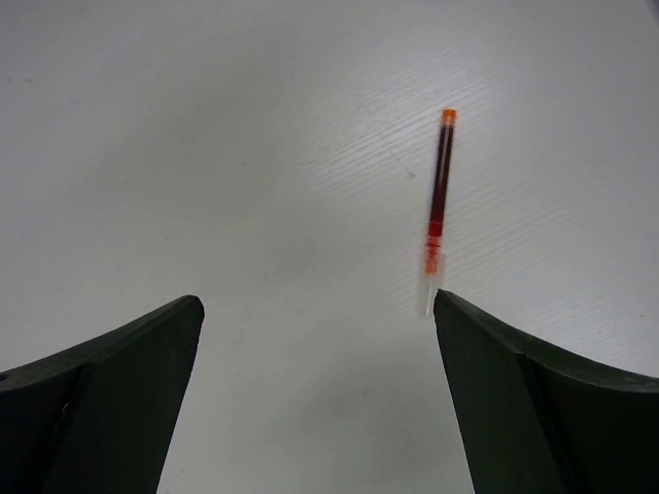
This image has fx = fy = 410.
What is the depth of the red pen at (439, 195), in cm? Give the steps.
Real size ~ 14.5 cm
Opposite edges: (430, 315), (446, 109)
Size in pixels = sqrt((446 - 430)**2 + (315 - 109)**2) = 207 px
Depth = focal length * real size / size in pixels = 410 * 14.5 / 207 = 28.7 cm
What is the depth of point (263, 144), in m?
0.305
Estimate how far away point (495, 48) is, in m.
0.274
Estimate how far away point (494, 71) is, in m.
0.275
